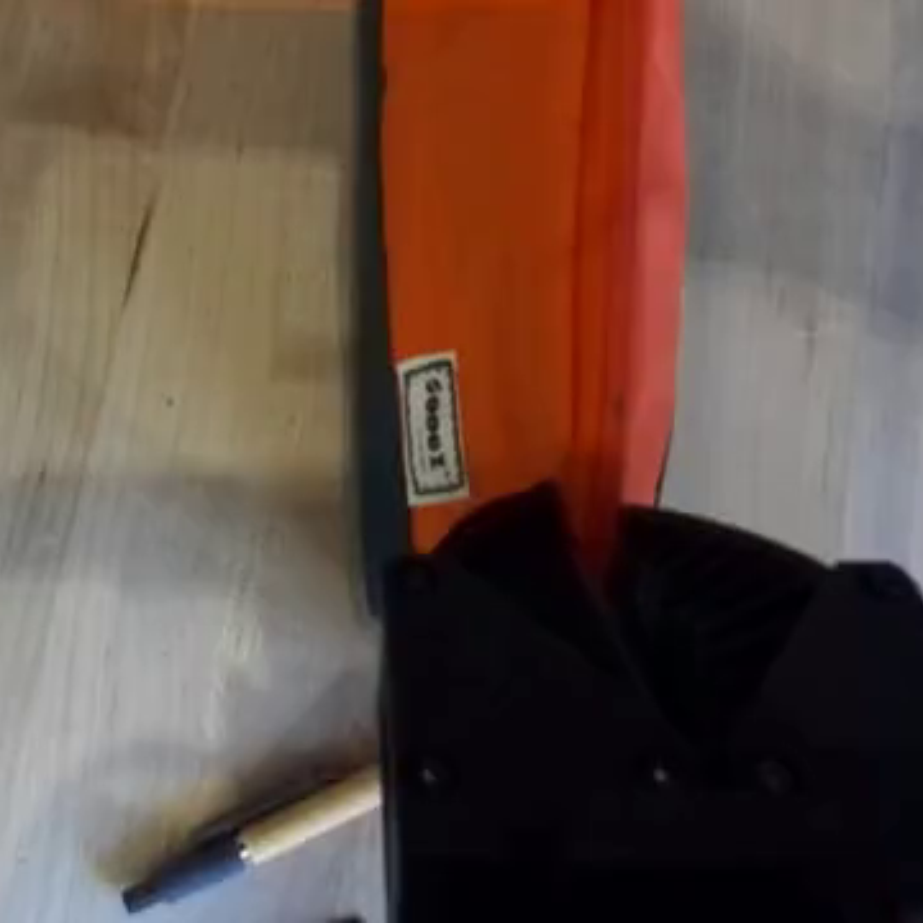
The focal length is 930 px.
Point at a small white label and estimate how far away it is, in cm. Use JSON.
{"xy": [429, 426], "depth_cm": 23.0}
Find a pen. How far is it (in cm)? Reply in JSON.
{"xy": [252, 842], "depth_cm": 24.4}
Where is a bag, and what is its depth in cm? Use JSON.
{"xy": [508, 232], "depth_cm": 21.4}
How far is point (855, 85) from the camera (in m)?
0.32
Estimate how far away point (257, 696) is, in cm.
25.8
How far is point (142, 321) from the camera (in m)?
0.27
